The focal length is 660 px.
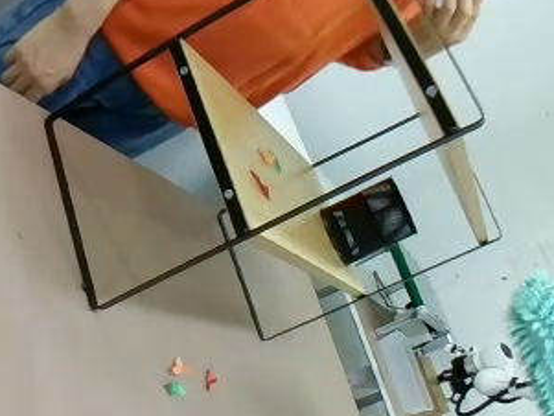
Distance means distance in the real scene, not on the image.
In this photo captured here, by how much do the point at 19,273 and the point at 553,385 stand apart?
65.6 cm

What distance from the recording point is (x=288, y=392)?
36.96 inches

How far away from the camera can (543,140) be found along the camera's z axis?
422.4 cm

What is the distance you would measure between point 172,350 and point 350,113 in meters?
2.849

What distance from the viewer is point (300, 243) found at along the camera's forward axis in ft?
2.195

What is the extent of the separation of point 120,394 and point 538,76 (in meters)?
3.753

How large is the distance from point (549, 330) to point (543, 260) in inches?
135.65

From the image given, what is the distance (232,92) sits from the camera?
0.715 metres

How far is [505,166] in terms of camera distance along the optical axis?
169.55 inches

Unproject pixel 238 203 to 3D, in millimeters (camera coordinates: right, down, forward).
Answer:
(-31, -4, 540)

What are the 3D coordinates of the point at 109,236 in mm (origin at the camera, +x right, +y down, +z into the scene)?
(-170, 27, 662)

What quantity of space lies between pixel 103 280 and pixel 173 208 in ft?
0.881

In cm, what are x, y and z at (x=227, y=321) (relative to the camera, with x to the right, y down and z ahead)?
(-6.4, 14.6, 85.0)

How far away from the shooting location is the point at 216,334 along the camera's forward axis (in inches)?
31.26

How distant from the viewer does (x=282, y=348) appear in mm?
1007

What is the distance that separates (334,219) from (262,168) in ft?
0.771

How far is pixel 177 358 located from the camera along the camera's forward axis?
674 millimetres

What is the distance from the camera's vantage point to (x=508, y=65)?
3577 millimetres
